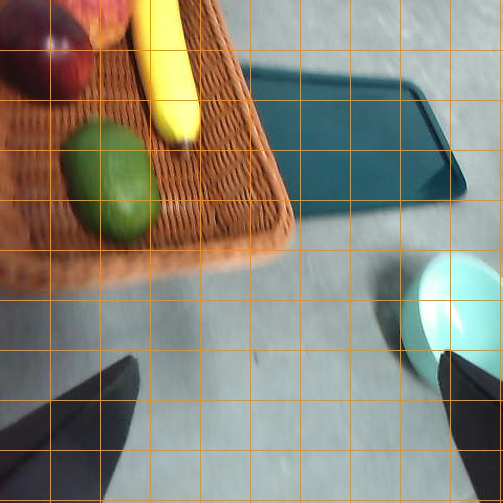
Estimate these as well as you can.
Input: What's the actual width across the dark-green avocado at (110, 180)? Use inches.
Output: 2.1
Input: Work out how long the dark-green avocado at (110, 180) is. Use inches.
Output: 3.3
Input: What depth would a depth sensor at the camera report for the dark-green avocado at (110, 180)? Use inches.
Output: 11.2
